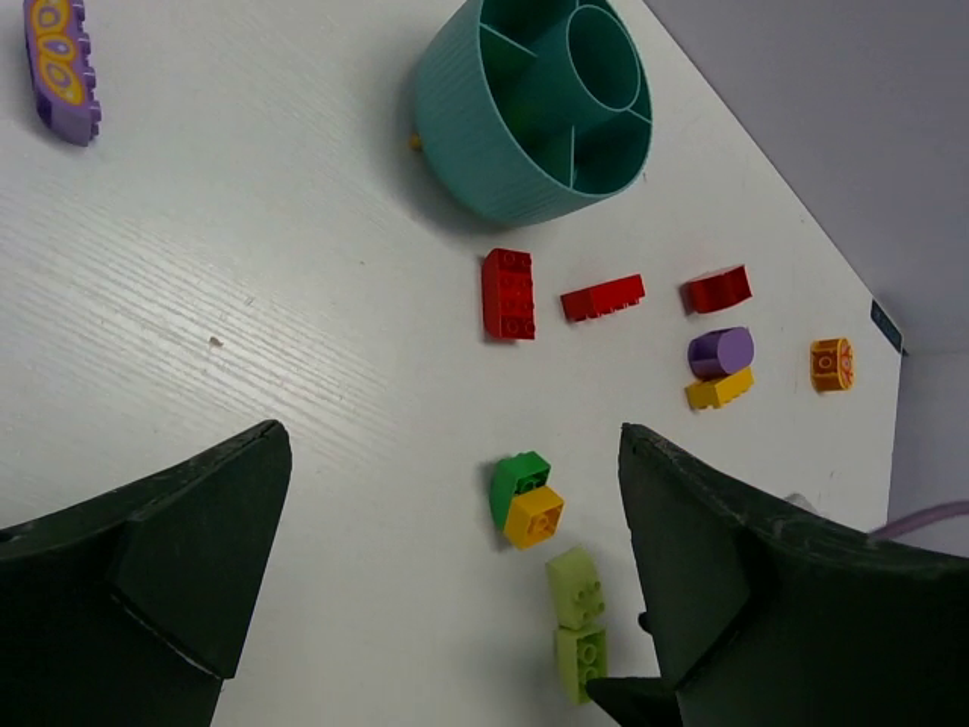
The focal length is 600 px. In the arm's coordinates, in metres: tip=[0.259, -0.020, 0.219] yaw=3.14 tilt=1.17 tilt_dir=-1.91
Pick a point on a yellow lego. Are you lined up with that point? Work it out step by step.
Yellow lego: pixel (718, 393)
Where the gripper would land if it went straight down: (223, 451)
Error right in the picture ≈ 0.408 m
Error up in the picture ≈ 0.057 m
Picture right, in the arm's axes = (cos(yaw), sin(yaw)) = (cos(3.14), sin(3.14)) = (-1.000, 0.002)
Picture up, in the arm's axes = (-sin(yaw), cos(yaw)) = (-0.002, -1.000)
Move = error right * picture right + error up * picture up = 0.408 * (-1.000, 0.002) + 0.057 * (-0.002, -1.000) = (-0.408, -0.056) m
New position = tip + move = (0.259, -0.020) + (-0.408, -0.056) = (-0.149, -0.076) m
Length of the move = sqrt((-0.408)^2 + (-0.056)^2) = 0.412 m
Lined up (within 0.02 m)? 0.412 >= 0.02, so no
